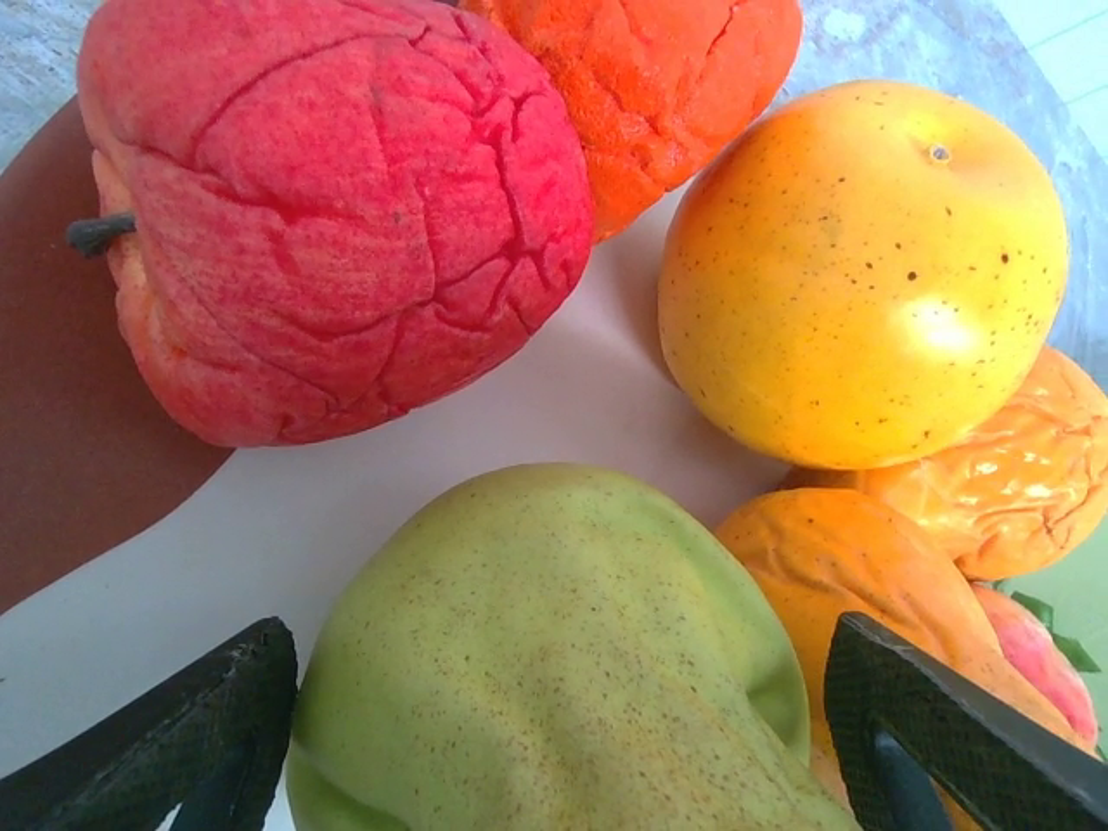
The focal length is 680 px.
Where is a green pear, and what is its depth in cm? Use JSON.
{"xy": [554, 658], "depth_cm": 6.9}
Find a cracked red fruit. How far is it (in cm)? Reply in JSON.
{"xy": [331, 193], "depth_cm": 6.5}
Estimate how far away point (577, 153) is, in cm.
8.9
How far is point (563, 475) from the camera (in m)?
0.088
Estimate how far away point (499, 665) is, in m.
0.069
